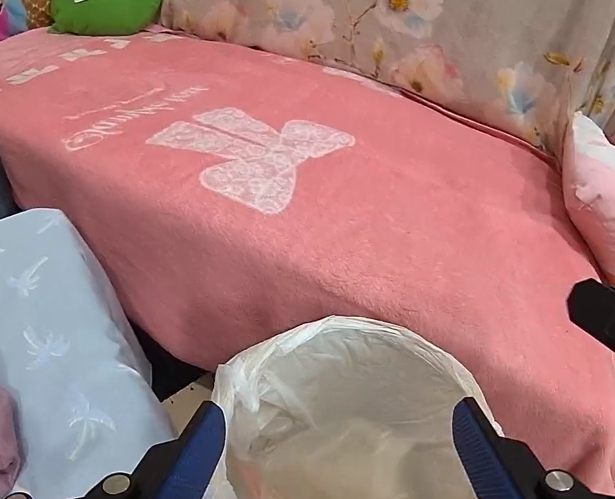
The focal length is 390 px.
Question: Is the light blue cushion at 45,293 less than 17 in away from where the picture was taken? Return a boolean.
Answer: true

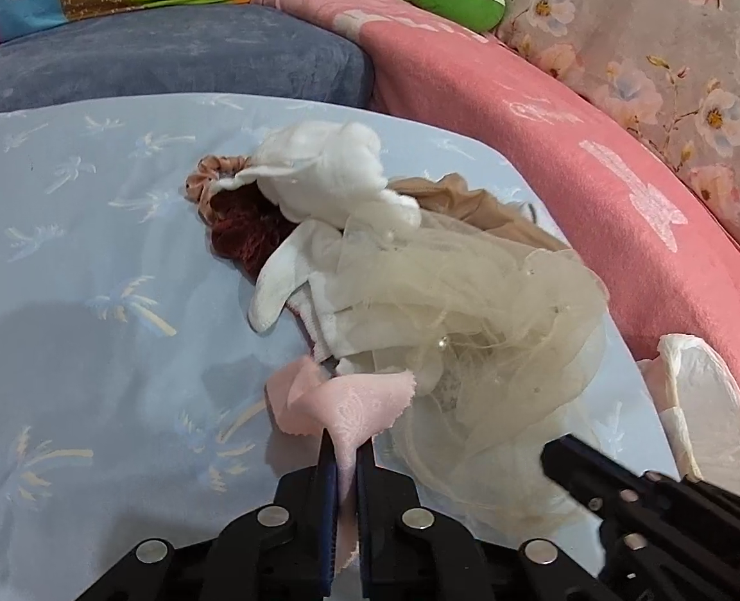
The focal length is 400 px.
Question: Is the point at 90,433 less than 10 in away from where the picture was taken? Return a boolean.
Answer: true

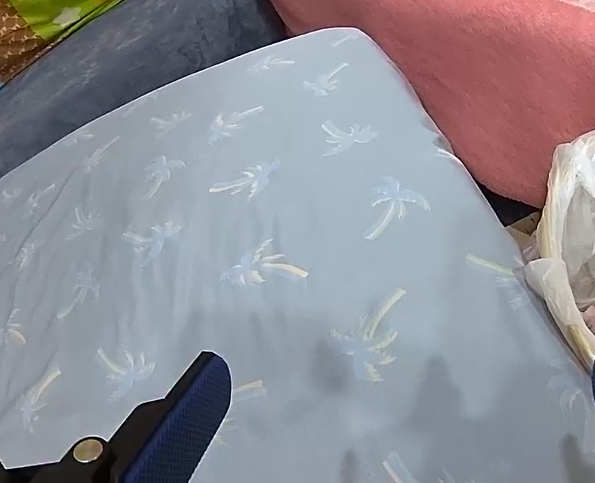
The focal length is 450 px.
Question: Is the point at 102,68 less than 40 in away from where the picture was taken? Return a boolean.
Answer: true

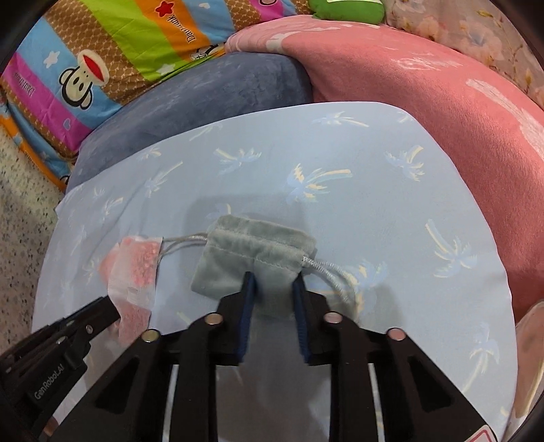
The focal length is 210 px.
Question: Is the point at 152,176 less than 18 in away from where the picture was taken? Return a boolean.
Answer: true

